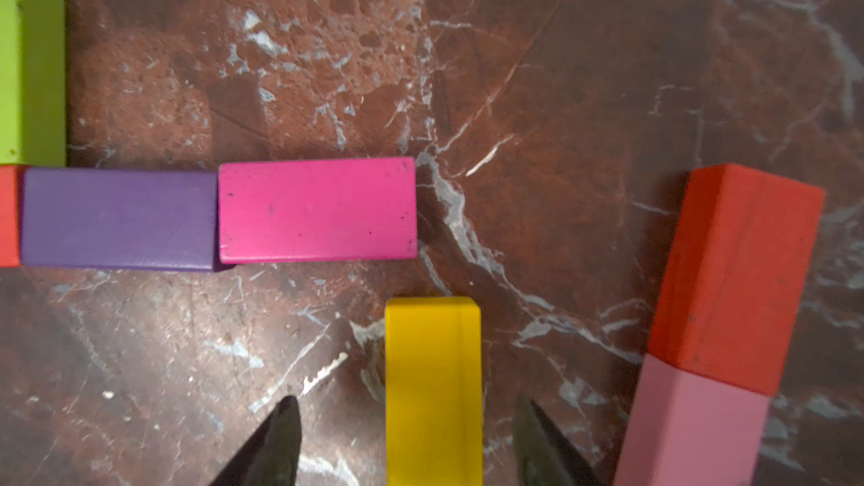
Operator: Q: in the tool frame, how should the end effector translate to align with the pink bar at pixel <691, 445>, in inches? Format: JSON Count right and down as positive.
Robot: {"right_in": 3.3, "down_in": 0.5}
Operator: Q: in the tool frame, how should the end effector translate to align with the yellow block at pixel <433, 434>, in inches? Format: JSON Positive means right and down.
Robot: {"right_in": 0.3, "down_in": 0.5}
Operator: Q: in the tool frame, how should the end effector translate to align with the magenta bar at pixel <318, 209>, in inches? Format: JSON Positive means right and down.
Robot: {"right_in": -1.1, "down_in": -1.7}
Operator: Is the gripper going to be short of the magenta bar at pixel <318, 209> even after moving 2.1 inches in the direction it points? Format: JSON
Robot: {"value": false}
